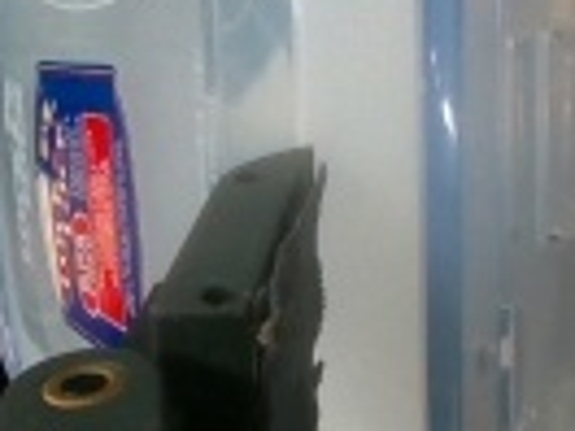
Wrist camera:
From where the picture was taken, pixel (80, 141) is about 20.5 cm away.
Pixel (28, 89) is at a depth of 22.8 cm.
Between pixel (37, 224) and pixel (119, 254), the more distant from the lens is pixel (37, 224).
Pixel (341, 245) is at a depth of 10.1 cm.
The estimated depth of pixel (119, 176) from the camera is 19.0 cm.
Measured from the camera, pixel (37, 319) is 24.8 cm away.
